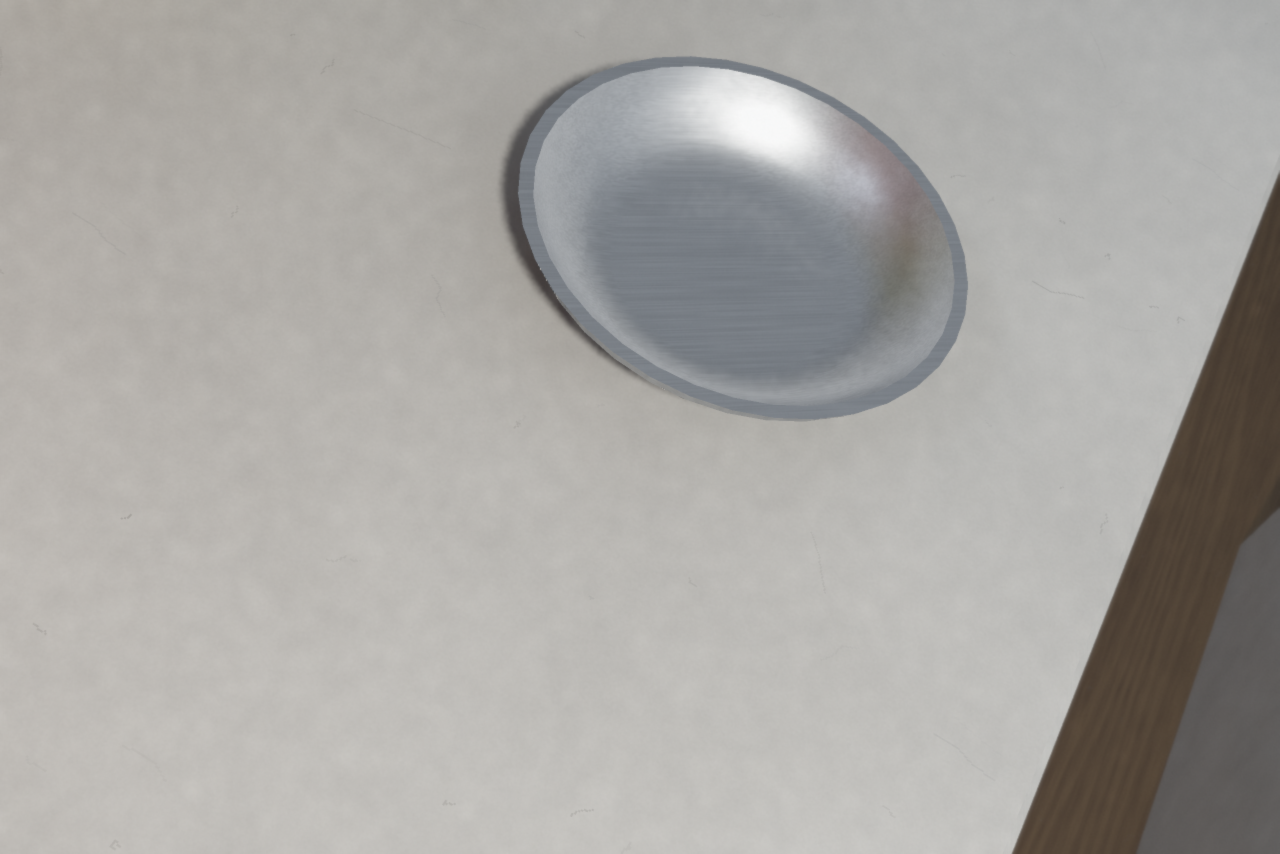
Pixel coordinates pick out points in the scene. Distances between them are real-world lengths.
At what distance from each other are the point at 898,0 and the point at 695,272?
120 mm

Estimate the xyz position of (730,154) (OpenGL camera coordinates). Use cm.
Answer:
(2.0, 5.9, -38.3)

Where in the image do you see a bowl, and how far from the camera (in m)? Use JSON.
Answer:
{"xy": [742, 239], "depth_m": 0.373}

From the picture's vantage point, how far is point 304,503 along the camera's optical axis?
0.312 m

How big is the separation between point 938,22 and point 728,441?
151 mm

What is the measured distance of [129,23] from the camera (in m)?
0.366

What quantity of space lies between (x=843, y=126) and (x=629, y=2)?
0.216 ft

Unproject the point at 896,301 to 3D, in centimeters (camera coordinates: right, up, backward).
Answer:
(5.3, 2.6, -36.7)

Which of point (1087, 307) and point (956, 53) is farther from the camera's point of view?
point (956, 53)

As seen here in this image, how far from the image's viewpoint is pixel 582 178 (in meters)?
0.364

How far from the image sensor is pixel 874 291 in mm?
371

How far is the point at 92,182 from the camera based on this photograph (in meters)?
0.340

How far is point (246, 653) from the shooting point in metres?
0.293

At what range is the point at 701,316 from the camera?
1.172 feet

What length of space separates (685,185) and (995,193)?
7.9 cm

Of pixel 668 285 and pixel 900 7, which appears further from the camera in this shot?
pixel 900 7

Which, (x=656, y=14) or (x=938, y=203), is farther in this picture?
(x=656, y=14)

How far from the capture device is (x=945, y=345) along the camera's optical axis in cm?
34.9
